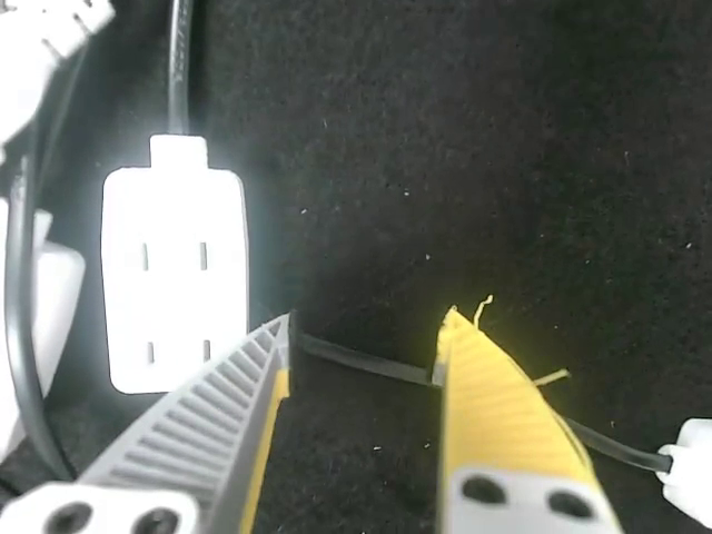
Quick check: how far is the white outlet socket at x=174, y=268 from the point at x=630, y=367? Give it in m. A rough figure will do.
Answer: 0.14 m
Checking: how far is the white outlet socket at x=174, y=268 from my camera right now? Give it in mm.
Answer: 119 mm
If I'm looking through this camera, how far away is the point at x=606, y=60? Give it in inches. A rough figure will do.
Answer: 6 in
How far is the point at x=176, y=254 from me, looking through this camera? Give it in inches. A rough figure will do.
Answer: 5 in
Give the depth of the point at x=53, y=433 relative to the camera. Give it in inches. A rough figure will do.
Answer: 5 in
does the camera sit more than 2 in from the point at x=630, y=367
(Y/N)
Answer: Y
